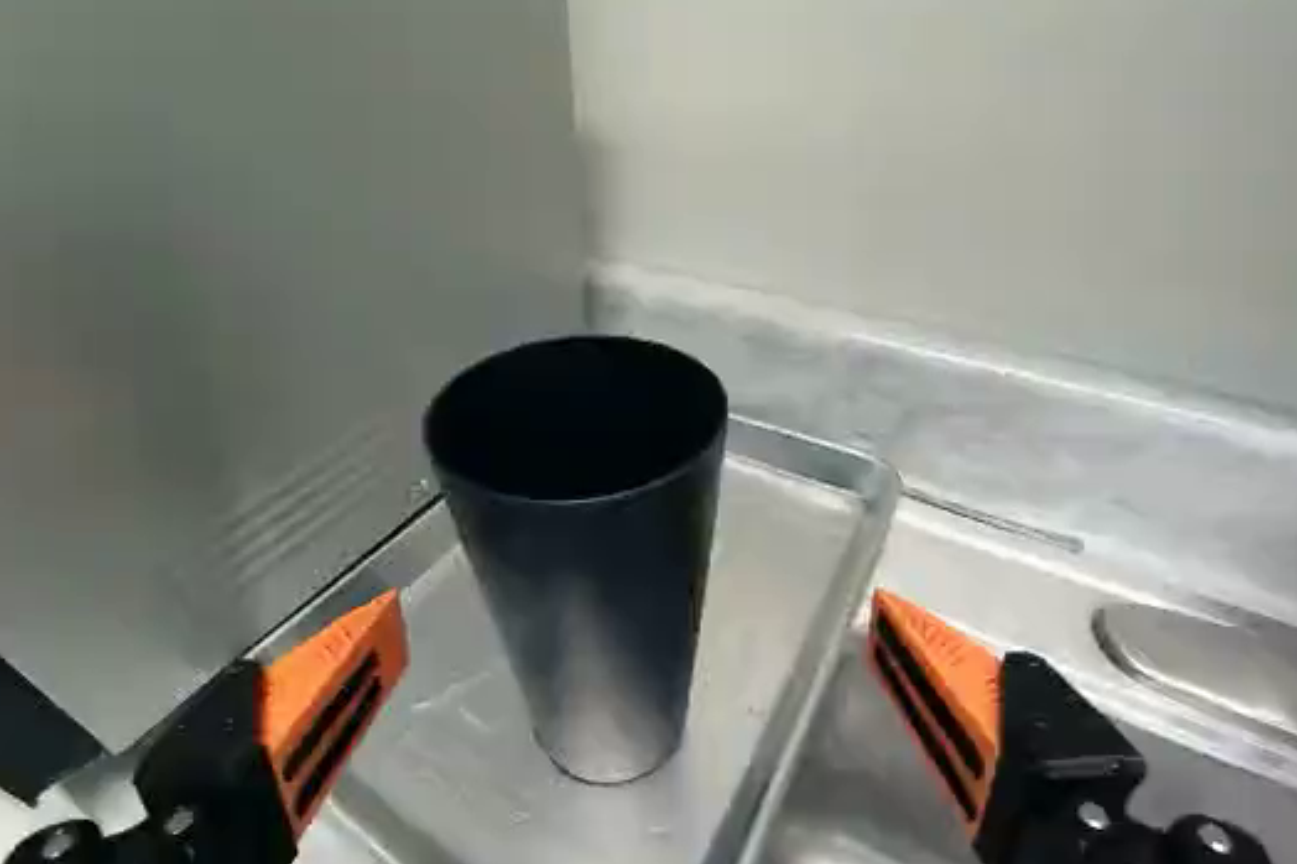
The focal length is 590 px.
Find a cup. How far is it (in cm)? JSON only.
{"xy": [582, 558], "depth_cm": 15.3}
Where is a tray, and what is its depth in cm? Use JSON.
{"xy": [466, 778], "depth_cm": 24.9}
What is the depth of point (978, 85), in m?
0.294
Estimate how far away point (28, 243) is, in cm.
15.5
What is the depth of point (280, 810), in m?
0.119
